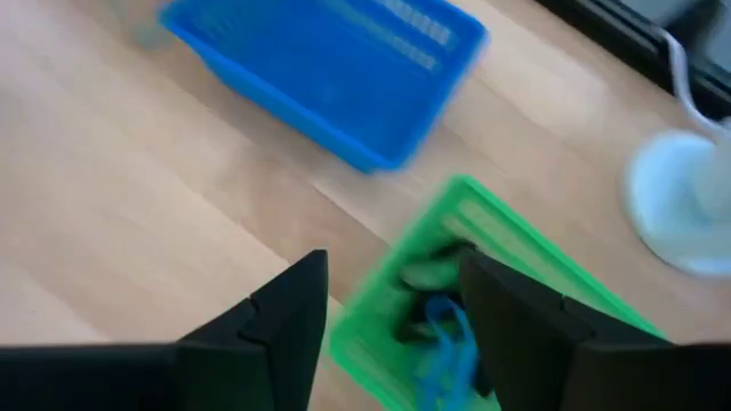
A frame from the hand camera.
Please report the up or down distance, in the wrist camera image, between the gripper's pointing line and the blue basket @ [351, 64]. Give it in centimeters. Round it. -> Looks like 6 centimetres up.
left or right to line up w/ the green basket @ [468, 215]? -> That's right.
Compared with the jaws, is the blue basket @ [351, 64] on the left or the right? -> The answer is left.
